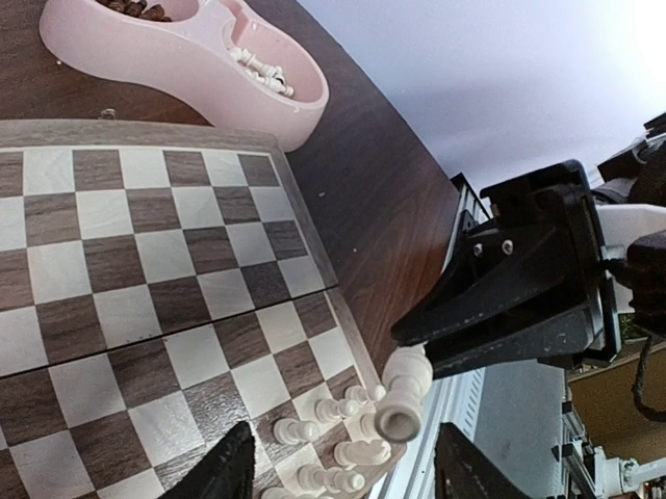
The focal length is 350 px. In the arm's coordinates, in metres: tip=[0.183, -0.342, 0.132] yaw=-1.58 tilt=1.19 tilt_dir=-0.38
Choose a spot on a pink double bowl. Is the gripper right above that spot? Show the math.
Pink double bowl: at (179, 57)
Going straight down, the gripper lands at: (346, 441)
Offset right in the picture ~ -0.110 m
Offset up in the picture ~ 0.254 m
Picture right, in the arm's axes = (cos(yaw), sin(yaw)) = (cos(-1.58), sin(-1.58)) = (-0.009, -1.000)
Picture up, in the arm's axes = (-sin(yaw), cos(yaw)) = (1.000, -0.009)
Move = offset right * picture right + offset up * picture up = -0.110 * (-0.009, -1.000) + 0.254 * (1.000, -0.009) = (0.255, 0.108) m
New position = tip + move = (0.183, -0.342) + (0.255, 0.108) = (0.438, -0.234) m
Distance to move = sqrt(0.255**2 + 0.108**2) = 0.277 m
Lined up (within 0.02 m)? 0.277 >= 0.02, so no
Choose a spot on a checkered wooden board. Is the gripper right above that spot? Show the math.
Checkered wooden board: at (130, 244)
Going straight down, the gripper lands at: (346, 441)
Offset right in the picture ~ -0.071 m
Offset up in the picture ~ 0.091 m
Picture right, in the arm's axes = (cos(yaw), sin(yaw)) = (cos(-1.58), sin(-1.58)) = (-0.009, -1.000)
Picture up, in the arm's axes = (-sin(yaw), cos(yaw)) = (1.000, -0.009)
Move = offset right * picture right + offset up * picture up = -0.071 * (-0.009, -1.000) + 0.091 * (1.000, -0.009) = (0.092, 0.070) m
New position = tip + move = (0.183, -0.342) + (0.092, 0.070) = (0.275, -0.272) m
Distance to move = sqrt(0.092**2 + 0.070**2) = 0.116 m
Lined up (within 0.02 m)? 0.116 >= 0.02, so no
